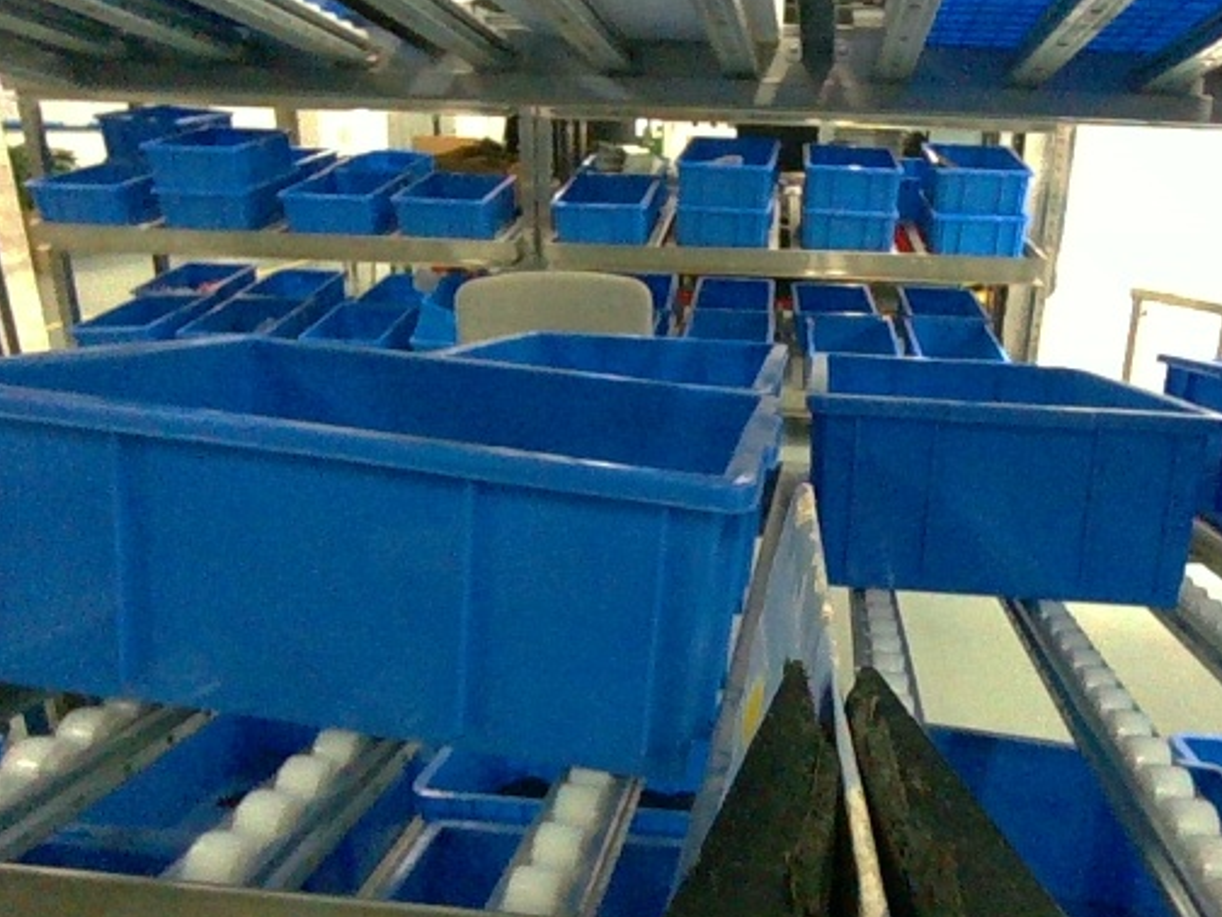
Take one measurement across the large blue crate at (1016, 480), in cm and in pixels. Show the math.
Real size ≈ 32.0 cm
Edges: (813, 467), (1198, 493)
Apparent size = √((1198 − 813)² + (493 − 467)²) = 386 px
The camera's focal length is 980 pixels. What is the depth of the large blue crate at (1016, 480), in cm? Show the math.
Depth = focal length × real size ÷ apparent size = 980 × 32.0 ÷ 386 = 81.2 cm
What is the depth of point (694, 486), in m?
0.46
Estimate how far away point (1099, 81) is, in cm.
106.1
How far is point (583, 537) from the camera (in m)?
0.47
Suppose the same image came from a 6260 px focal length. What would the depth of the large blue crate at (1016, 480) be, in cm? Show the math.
Depth = focal length × real size ÷ apparent size = 6260 × 32.0 ÷ 386 = 519.0 cm
